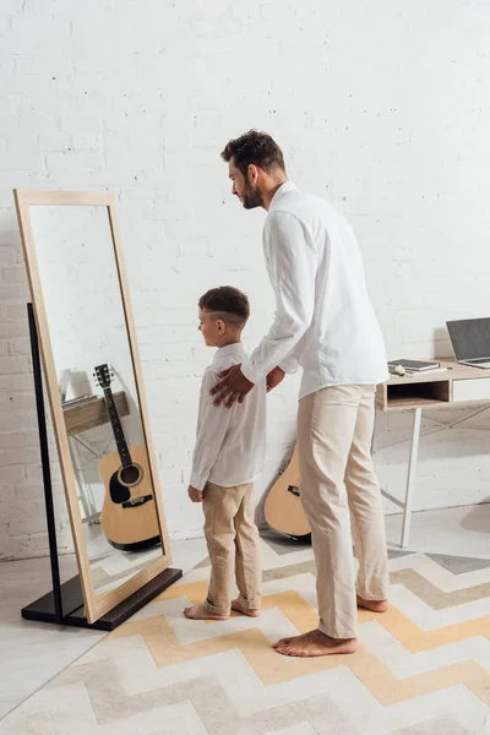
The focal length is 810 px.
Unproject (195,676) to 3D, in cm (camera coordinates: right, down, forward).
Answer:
(-13, 82, 213)

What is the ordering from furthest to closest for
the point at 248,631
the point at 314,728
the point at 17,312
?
the point at 17,312
the point at 248,631
the point at 314,728

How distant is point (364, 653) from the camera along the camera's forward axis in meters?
2.22

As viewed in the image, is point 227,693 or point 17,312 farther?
point 17,312

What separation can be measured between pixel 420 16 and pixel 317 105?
0.54 m

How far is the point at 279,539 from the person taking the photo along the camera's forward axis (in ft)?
10.3

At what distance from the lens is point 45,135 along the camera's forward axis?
2865mm

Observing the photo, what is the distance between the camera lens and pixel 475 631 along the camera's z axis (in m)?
2.34

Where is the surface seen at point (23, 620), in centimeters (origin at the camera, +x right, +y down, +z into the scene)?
(-70, 80, 255)

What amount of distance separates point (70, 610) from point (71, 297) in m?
0.97

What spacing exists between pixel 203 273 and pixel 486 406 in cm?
134

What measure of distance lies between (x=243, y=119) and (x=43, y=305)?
3.85 ft

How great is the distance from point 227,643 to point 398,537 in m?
1.06

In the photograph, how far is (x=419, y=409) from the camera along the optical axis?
9.69 ft

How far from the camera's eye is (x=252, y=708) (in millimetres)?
1981

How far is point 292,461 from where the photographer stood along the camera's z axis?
320 cm

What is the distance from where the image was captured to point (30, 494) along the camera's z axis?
304 cm

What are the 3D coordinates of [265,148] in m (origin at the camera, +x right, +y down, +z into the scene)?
(0.05, -0.59, 2.18)

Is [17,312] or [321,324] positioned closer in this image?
[321,324]

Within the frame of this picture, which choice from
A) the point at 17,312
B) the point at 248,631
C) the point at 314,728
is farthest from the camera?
the point at 17,312

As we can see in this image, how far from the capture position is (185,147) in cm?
299

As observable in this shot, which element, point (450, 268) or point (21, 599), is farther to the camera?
point (450, 268)

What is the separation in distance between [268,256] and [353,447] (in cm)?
64
